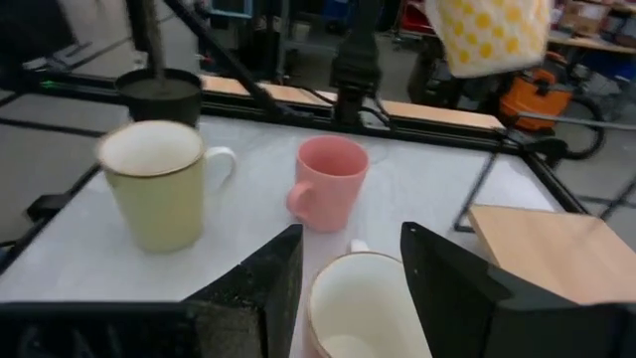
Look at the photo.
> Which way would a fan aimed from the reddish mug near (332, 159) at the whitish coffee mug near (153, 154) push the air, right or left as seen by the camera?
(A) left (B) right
A
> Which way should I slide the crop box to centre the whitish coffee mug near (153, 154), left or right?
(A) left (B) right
A
